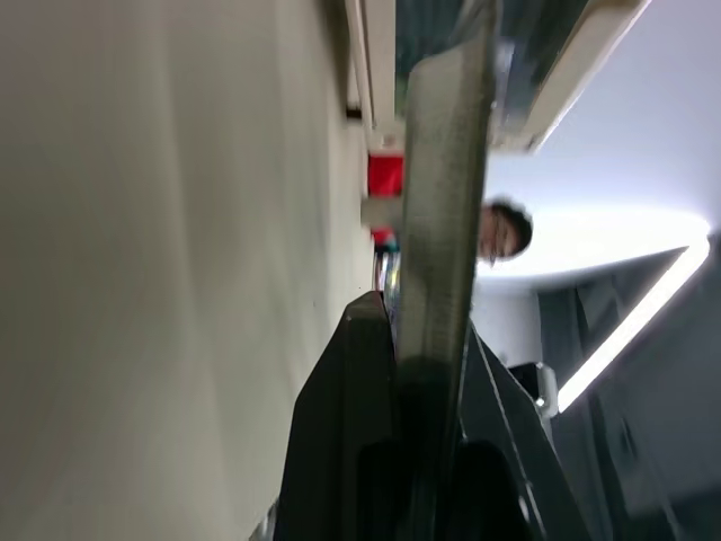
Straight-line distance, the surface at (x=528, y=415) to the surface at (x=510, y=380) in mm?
6 mm
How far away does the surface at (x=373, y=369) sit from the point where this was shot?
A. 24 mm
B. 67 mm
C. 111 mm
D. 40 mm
B.
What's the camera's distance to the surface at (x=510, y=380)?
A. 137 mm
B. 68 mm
B.
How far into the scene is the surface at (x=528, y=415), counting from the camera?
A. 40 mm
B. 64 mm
B.
